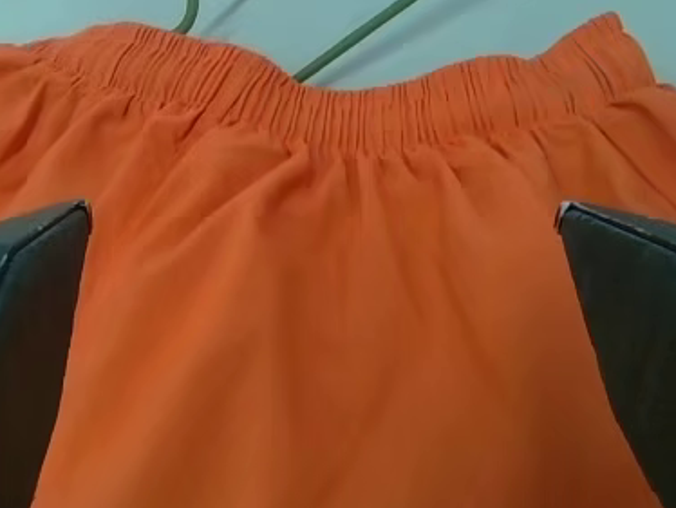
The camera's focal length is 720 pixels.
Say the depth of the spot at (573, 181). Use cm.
Around 18.2 cm.

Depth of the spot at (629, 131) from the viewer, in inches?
I'd say 7.6 in.

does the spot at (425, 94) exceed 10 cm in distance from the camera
yes

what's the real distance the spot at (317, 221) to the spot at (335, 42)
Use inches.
Just about 3.6 in.

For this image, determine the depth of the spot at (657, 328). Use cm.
About 8.6 cm.

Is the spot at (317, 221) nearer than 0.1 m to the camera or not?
no

